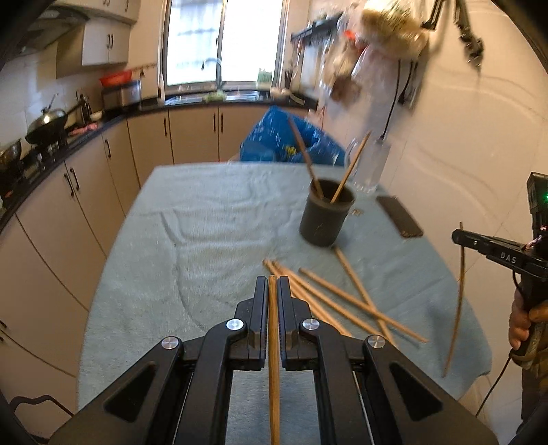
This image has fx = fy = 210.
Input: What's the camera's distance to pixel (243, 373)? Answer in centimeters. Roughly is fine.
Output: It's roughly 20 centimeters from the lens.
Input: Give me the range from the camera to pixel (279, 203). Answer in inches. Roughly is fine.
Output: Estimated at 19 inches.
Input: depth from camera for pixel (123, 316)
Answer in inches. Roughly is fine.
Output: I'd estimate 9 inches.
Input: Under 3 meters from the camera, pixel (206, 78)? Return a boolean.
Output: True
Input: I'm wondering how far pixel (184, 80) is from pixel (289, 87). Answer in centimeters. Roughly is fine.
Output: My estimate is 103 centimeters.
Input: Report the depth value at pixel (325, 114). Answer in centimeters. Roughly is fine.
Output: Depth: 124 centimeters.
